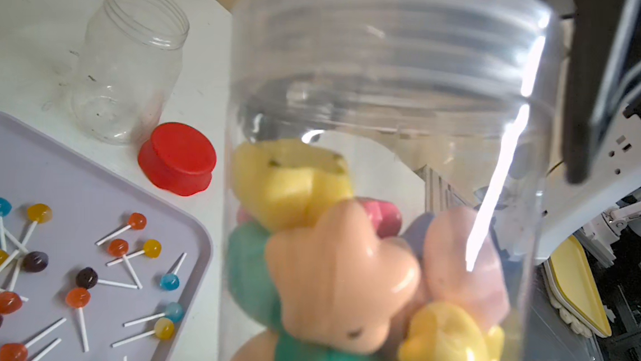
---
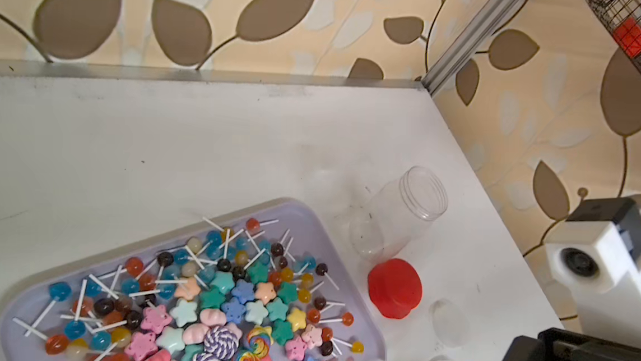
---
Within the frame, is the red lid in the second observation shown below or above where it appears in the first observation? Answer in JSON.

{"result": "below"}

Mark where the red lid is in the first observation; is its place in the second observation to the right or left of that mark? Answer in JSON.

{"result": "right"}

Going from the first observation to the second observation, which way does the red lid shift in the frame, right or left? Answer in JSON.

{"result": "right"}

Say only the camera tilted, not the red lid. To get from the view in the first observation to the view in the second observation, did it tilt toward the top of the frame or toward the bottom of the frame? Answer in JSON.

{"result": "toward the top of the frame"}

